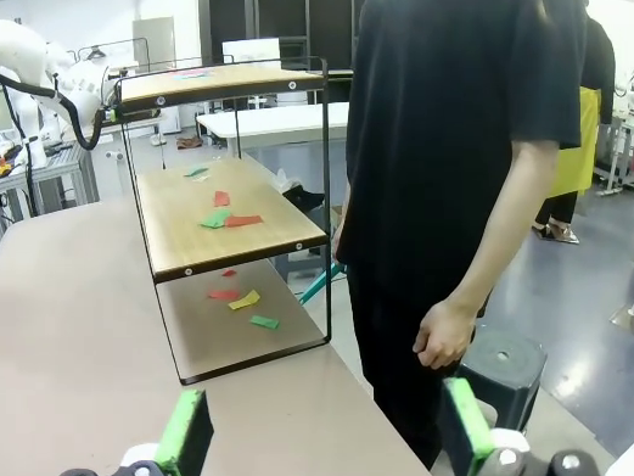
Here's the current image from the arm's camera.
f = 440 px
the black stool at pixel (503, 368) further than 3 m from cam
Return a boolean. false
How far is the spot at (476, 32) away from the black stool at pixel (503, 368)? 0.916 m
How far from the spot at (629, 122) is the spot at (427, 267)? 4.084 m
